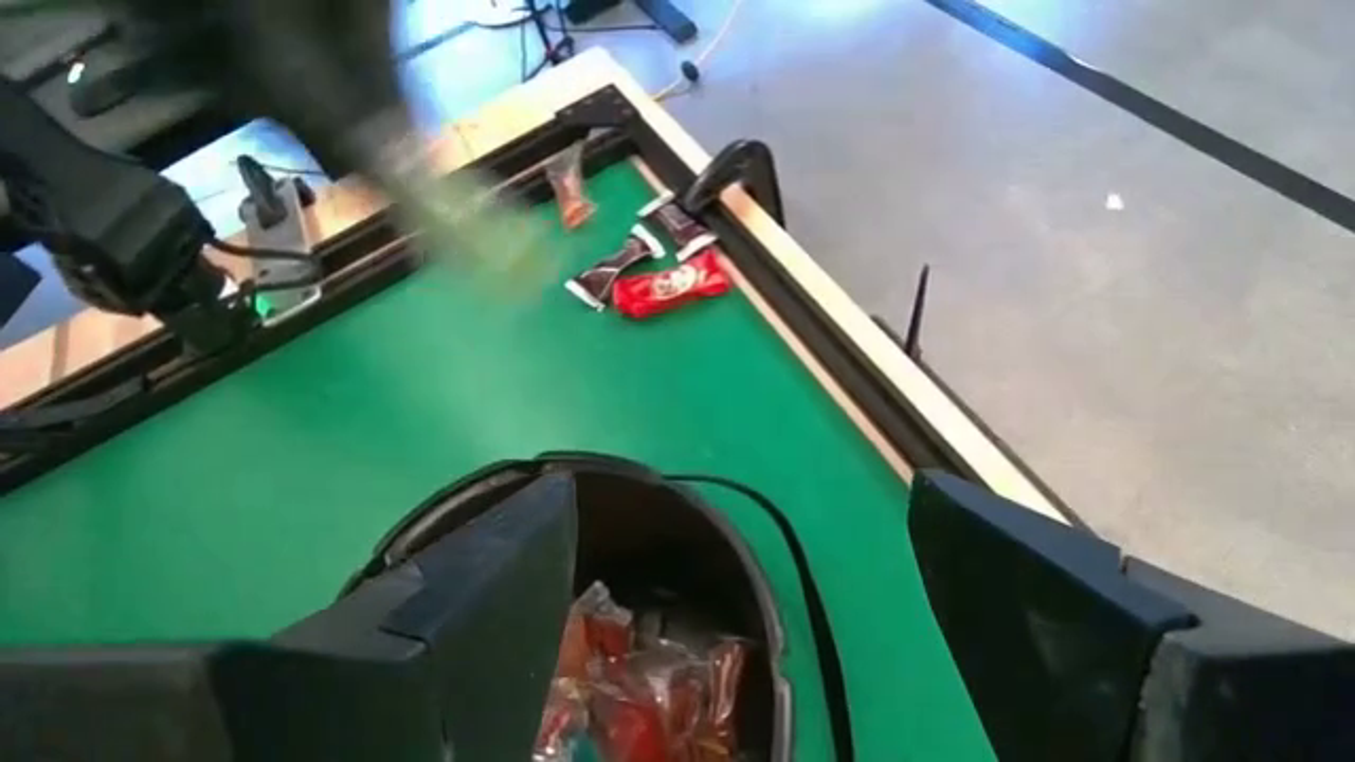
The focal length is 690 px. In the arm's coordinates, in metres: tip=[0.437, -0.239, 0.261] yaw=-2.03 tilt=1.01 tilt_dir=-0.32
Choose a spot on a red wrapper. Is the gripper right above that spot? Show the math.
Red wrapper: at (646, 295)
Where the gripper would land: (834, 751)
Error right in the picture ≈ -0.093 m
Error up in the picture ≈ 0.280 m
Picture right, in the arm's axes = (cos(yaw), sin(yaw)) = (cos(-2.03), sin(-2.03)) = (-0.443, -0.896)
Picture up, in the arm's axes = (-sin(yaw), cos(yaw)) = (0.896, -0.443)
Move = error right × picture right + error up × picture up = -0.093 × (-0.443, -0.896) + 0.280 × (0.896, -0.443) = (0.292, -0.041) m
Target = tip + move = (0.437, -0.239) + (0.292, -0.041) = (0.729, -0.280) m
Length of the move = √(0.292² + (-0.041)²) = 0.295 m
Lined up (within 0.02 m)? 0.295 ≥ 0.02, so no
